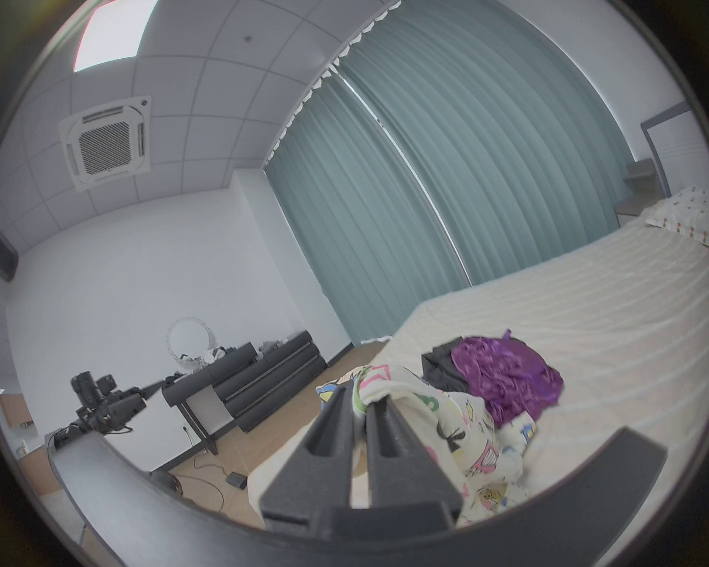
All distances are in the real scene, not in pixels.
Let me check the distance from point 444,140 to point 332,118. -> around 1.14 metres
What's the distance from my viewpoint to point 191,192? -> around 1.96 metres
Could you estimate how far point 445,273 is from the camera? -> around 1.46 metres
